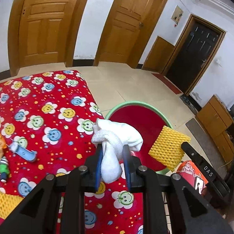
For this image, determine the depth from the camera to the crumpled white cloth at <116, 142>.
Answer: 11.2 cm
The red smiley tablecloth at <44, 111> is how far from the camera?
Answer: 20.9 cm
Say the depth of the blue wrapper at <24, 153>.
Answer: 13.1 cm
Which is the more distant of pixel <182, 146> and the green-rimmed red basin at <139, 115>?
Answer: the green-rimmed red basin at <139, 115>
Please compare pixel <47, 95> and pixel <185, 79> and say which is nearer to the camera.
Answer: pixel <47, 95>
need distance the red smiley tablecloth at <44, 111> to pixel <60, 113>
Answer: 4.1 cm
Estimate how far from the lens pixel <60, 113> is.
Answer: 22.1 cm
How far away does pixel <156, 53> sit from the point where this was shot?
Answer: 205.6 cm
